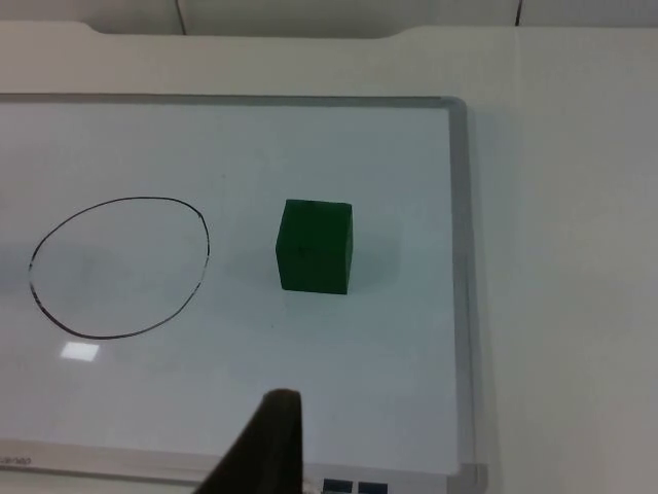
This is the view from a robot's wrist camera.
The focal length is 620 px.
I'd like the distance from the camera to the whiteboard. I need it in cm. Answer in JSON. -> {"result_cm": 47.5}
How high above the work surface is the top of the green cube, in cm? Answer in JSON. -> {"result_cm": 5.6}
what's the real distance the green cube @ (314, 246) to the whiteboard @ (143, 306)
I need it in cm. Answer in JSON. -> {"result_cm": 14.3}
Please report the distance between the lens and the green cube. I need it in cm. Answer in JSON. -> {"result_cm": 43.3}
